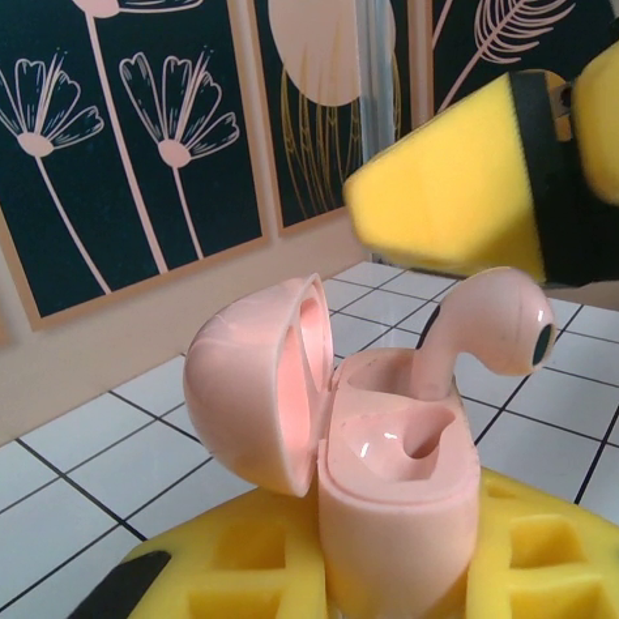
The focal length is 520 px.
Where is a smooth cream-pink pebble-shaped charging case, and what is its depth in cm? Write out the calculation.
Location: (280, 417)
Endpoints: (235, 302), (463, 579)
Apparent size = sqrt((463 - 235)^2 + (579 - 302)^2) = 359 px
True size: about 5.2 cm
Distance = focal length * true size / apparent size = 520 * 5.2 / 359 = 7.5 cm
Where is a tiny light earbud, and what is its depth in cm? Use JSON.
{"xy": [494, 317], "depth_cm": 7.8}
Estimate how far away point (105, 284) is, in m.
0.57
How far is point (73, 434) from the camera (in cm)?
52.7
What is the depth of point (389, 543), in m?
0.06
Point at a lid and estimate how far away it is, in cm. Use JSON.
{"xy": [259, 363], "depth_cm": 7.0}
